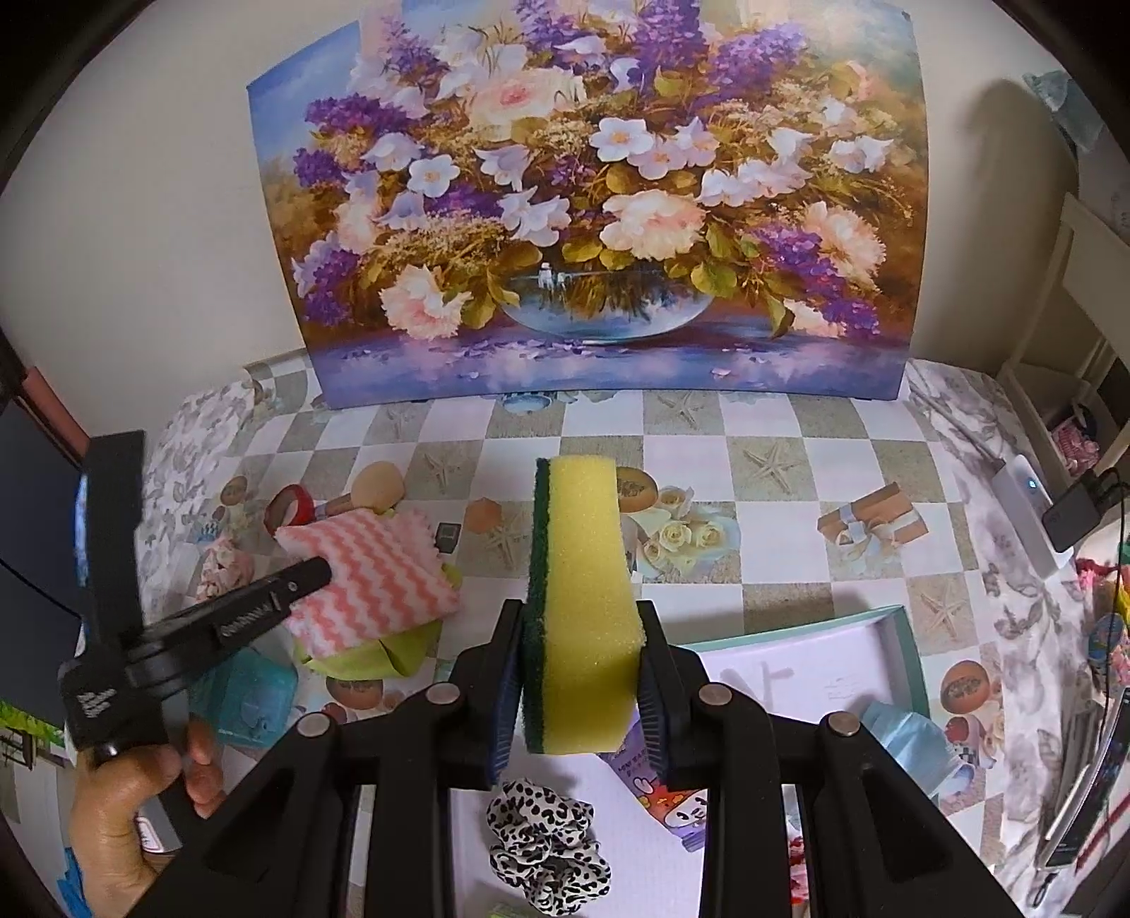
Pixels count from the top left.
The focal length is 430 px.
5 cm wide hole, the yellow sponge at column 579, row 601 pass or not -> Yes
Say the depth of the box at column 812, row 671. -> Roughly 22.5 cm
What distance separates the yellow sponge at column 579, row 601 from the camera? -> Roughly 10.3 cm
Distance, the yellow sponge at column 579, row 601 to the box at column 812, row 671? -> Roughly 20.9 cm
